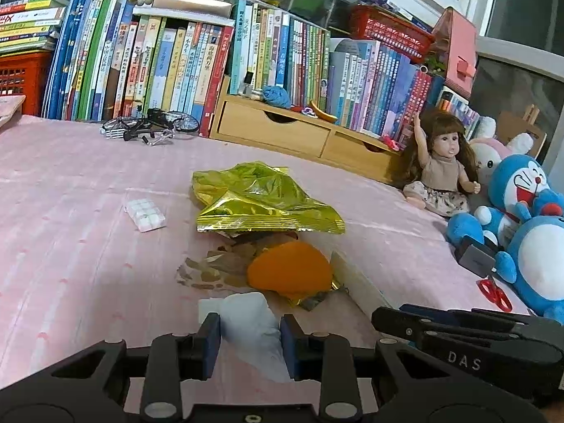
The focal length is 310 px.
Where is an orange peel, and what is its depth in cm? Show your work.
Location: (289, 271)
Edges: (278, 244), (301, 304)
Size in the image = √((301 - 278)² + (304 - 244)²) = 64 px
Real size ≈ 4.9 cm
Distance = focal length × real size / size in the image = 310 × 4.9 / 64 = 23.7 cm
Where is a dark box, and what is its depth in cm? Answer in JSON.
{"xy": [475, 259], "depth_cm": 40.9}
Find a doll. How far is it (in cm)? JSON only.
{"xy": [440, 164], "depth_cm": 58.6}
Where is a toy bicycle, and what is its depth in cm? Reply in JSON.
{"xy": [149, 127], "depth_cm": 49.6}
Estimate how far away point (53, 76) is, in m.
0.438
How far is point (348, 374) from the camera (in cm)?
7.3
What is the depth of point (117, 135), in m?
0.454
